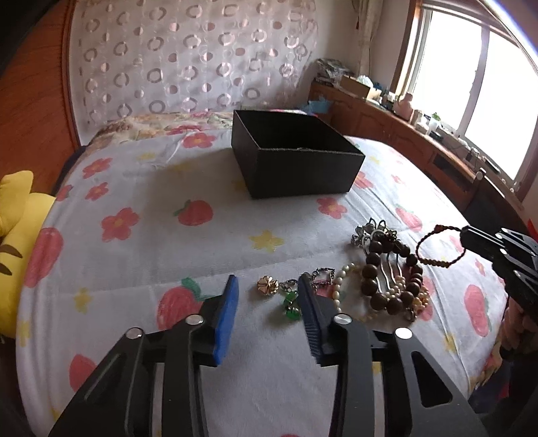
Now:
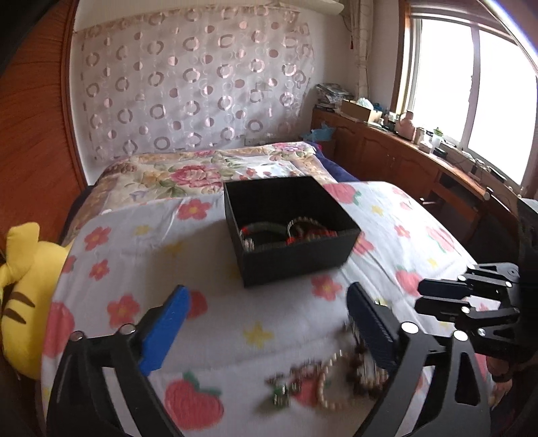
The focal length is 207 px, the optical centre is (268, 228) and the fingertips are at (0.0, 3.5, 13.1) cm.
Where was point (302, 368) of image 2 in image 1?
[314, 275]
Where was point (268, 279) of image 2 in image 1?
[276, 192]
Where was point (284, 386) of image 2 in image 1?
[297, 293]
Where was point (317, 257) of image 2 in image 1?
[324, 175]
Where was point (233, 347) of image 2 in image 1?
[240, 251]
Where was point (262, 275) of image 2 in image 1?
[271, 184]
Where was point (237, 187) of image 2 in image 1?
[247, 116]
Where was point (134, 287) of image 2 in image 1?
[134, 202]
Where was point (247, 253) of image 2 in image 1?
[262, 150]
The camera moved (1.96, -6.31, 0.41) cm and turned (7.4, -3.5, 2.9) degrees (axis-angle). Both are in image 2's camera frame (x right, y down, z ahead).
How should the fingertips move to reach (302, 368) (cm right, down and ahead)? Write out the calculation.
Same point in image 1: (314, 275)
Lens distortion: too large to triangulate
Depth ≈ 14.5 cm
Right of the camera ≈ 2.8 cm
Down from the camera ≈ 11.8 cm
Offset = (right, down, depth) - fingertips = (2.8, 11.8, 14.5) - (0.0, 3.5, 13.1) = (2.8, 8.3, 1.4) cm
Between the fingers? no
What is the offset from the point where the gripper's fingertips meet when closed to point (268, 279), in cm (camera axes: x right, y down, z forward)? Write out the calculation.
Same point in image 1: (276, 192)
Lens distortion: small
Corrected for the turn = (276, 192) rotated by (-7.4, 3.5, -2.9) degrees = (287, 218)
Parallax in y = 218 - 279 = -61 px
Pixels from centre = 218 - 228 = -10 px
Depth = (focal length × move down - pixels from centre × move ahead) / parallax = (207 × (-6.31) - (-10) × 0.41) / (-61) = (-1306.17 - (-4.1)) / (-61) = -1302.07 / (-61) = 21.3 cm
Right of the camera = (x - centre x) × depth / focal length = (268 - 268) × 21.3 / 207 = 0.0 cm
Down from the camera = (y - centre y) × depth / focal length = (279 - 228) × 21.3 / 207 = 5.2 cm
Offset = (right, down, depth) - fingertips = (0.0, 5.2, 21.3) - (0.0, 3.5, 13.1) = (0.0, 1.7, 8.2) cm
Between the fingers? no
